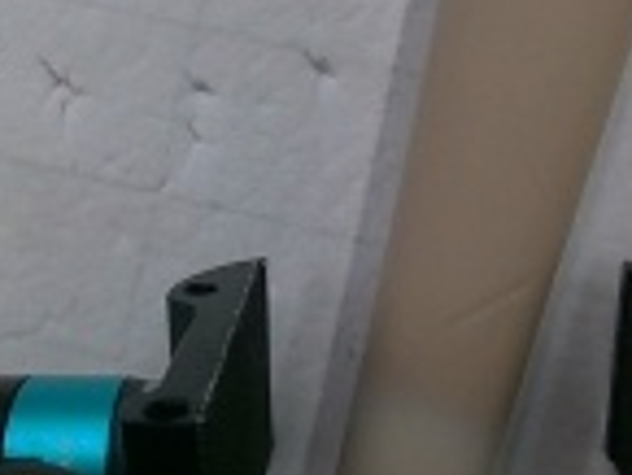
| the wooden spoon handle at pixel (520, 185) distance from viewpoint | 93 millimeters. |
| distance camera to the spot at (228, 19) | 111 millimeters. |
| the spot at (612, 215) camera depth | 108 millimeters. |
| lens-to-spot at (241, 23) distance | 111 millimeters. |
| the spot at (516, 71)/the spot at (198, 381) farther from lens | The spot at (516, 71). |
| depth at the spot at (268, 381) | 105 millimeters. |
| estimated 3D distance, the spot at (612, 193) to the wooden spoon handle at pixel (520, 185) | 21 millimeters. |
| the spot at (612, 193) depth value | 108 millimeters. |
